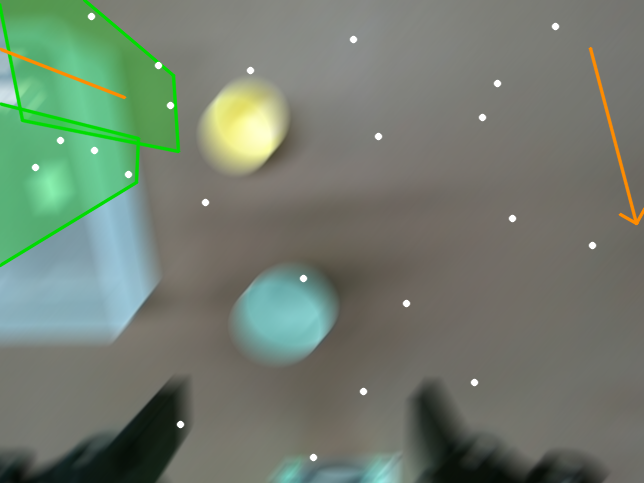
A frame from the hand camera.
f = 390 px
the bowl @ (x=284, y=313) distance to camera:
55.6 centimetres.
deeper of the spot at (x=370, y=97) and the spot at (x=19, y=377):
The spot at (x=19, y=377).
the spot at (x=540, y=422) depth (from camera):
61.1 centimetres.
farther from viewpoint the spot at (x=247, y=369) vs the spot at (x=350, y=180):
The spot at (x=247, y=369).
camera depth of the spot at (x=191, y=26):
43.9 centimetres.
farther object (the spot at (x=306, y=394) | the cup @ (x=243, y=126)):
The spot at (x=306, y=394).
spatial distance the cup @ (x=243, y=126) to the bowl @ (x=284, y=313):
25.9 centimetres.
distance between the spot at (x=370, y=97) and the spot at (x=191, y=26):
21.9 centimetres.
